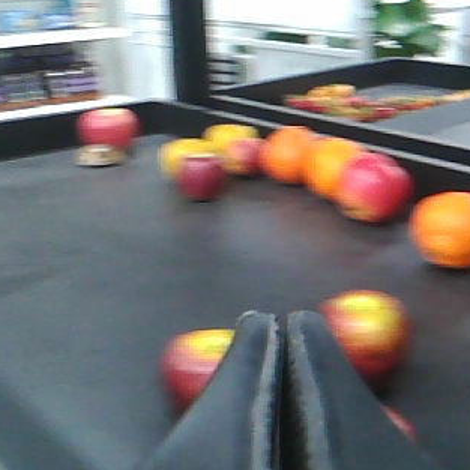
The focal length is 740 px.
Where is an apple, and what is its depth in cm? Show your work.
Position in the image: (368, 322)
Endpoints: (349, 292), (398, 366)
Apparent size = sqrt((398 - 349)**2 + (366 - 292)**2) = 89 px
True size ~ 7.1 cm
Distance from the camera = focal length * true size / apparent size = 740 * 7.1 / 89 = 59.0 cm
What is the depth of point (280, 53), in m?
2.27
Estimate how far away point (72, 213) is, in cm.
106.4
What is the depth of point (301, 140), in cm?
116.0
